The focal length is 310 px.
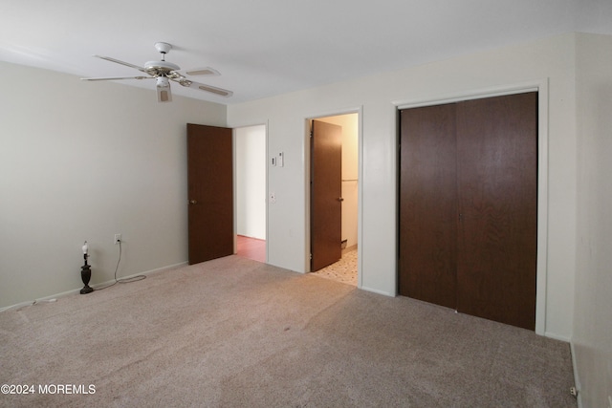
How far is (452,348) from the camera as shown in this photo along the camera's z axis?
2.44 m

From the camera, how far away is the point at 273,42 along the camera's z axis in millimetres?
2646

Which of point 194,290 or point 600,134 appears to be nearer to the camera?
point 600,134

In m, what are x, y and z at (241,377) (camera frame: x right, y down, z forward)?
(-0.43, 1.17, 2.09)

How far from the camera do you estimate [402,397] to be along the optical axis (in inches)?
75.1

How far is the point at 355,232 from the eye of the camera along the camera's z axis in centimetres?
587

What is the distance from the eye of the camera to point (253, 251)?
561cm

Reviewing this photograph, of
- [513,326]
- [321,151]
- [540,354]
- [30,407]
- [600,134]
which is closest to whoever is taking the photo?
[600,134]

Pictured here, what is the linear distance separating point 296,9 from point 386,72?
1.59 m

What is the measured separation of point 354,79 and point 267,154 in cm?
164

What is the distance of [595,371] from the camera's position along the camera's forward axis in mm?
1409

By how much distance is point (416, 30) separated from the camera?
242 cm

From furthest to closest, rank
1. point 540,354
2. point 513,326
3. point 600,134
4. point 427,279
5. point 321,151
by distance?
1. point 321,151
2. point 427,279
3. point 513,326
4. point 540,354
5. point 600,134

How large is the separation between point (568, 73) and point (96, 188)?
4.83 metres

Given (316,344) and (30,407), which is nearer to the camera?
(30,407)

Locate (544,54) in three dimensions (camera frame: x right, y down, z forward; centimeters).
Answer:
(194, -122, 254)

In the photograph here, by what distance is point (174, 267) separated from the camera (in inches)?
180

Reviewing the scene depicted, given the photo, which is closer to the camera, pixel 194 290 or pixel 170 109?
pixel 194 290

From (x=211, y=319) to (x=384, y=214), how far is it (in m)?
2.09

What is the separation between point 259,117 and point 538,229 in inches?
146

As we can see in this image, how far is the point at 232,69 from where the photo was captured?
10.9 feet

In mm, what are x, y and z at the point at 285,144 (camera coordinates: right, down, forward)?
(-289, -834, 4383)

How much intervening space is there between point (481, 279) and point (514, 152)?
3.90ft
